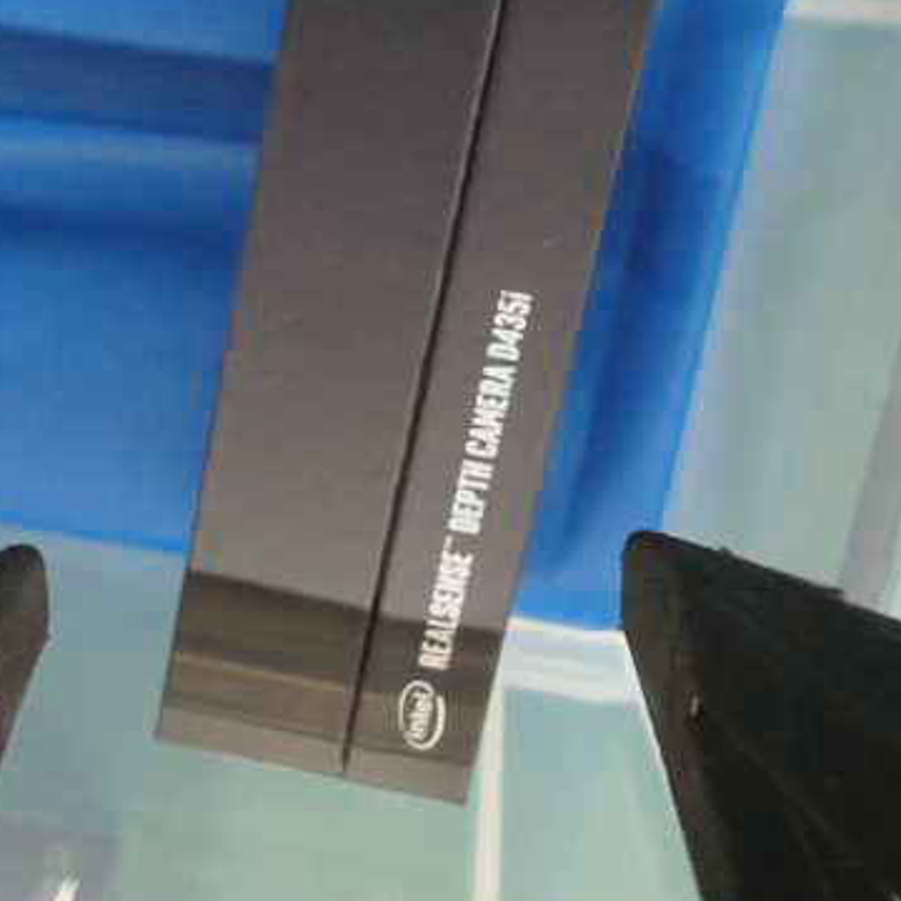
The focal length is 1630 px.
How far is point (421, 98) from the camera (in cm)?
23.4
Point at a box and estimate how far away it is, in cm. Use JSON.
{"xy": [419, 319], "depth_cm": 24.3}
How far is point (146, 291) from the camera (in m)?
0.334
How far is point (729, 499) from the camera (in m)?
0.315
